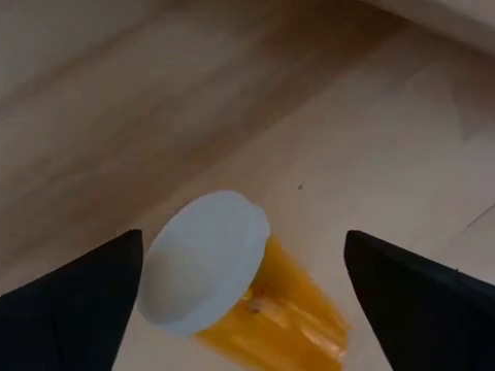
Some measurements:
Tell me if the orange medicine bottle @ (283, 319) is further right than the fingers.
Answer:
yes
